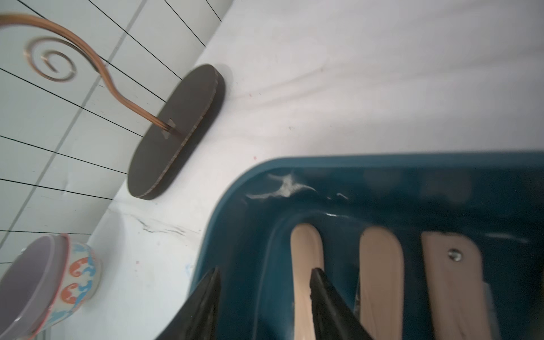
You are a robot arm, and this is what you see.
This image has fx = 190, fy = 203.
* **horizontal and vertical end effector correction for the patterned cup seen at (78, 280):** left by 25.2 centimeters; down by 14.9 centimeters
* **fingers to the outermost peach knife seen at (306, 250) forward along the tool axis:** 3.3 centimeters
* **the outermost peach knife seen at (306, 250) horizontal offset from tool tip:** right by 2.7 centimeters
